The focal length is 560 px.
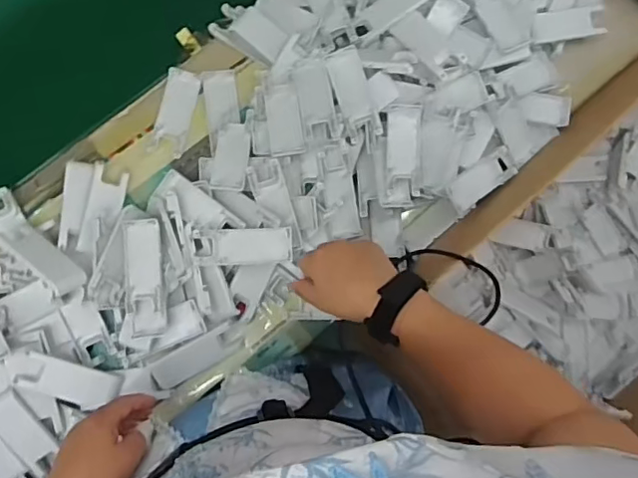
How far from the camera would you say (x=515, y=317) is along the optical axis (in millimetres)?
803

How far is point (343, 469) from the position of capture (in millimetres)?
271

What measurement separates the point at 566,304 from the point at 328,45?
1.634 feet

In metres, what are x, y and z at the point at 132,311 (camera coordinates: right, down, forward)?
(-0.201, 0.078, 0.599)

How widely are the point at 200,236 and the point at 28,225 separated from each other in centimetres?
19.2

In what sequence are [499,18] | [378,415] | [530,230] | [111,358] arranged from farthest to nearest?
1. [530,230]
2. [499,18]
3. [111,358]
4. [378,415]

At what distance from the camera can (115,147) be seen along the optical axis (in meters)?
0.653

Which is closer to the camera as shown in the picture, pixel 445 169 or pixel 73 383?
pixel 73 383

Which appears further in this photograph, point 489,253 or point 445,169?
point 489,253

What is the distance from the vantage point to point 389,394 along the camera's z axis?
2.057 feet

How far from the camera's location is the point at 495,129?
2.277 ft

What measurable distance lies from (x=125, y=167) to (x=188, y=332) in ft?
0.672

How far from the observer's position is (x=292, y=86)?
64.9 centimetres

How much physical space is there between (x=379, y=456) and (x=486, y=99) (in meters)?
0.502

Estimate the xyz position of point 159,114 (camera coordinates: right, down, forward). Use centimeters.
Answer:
(-18.7, -14.7, 65.8)

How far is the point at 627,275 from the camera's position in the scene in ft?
2.780

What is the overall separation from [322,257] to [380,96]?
0.757ft

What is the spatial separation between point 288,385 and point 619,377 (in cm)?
56.6

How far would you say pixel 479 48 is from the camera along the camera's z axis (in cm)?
67.8

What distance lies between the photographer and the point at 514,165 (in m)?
0.704

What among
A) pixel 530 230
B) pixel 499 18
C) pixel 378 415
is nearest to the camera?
pixel 378 415

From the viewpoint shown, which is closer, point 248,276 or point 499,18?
point 248,276

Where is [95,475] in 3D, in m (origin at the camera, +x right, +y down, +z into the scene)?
(-0.179, 0.189, 0.444)
